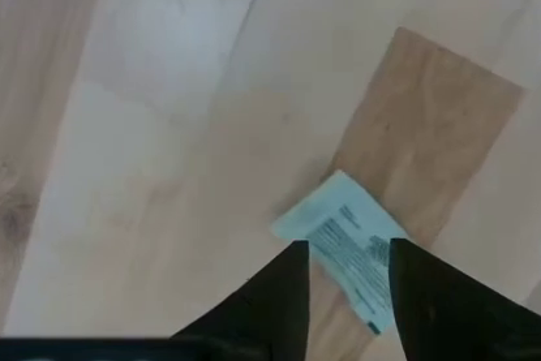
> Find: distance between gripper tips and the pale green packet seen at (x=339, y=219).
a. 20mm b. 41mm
b
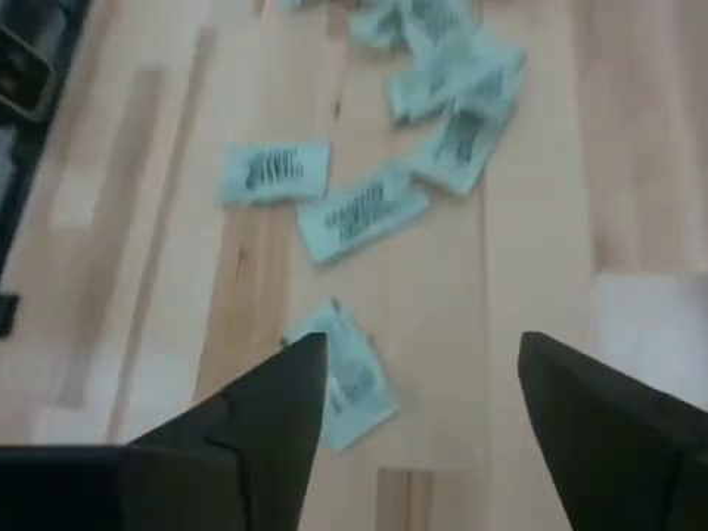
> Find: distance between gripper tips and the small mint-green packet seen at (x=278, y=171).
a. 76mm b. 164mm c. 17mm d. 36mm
b
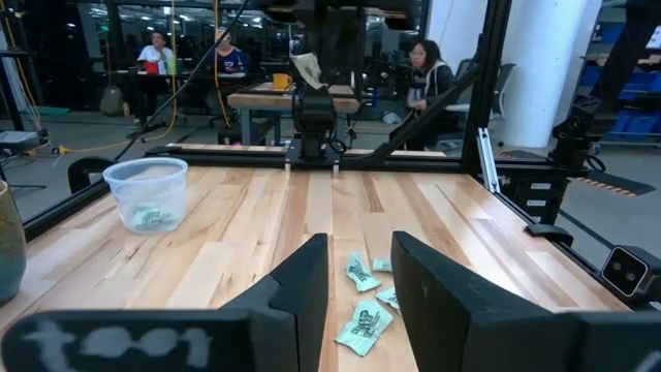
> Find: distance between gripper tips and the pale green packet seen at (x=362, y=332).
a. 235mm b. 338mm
a
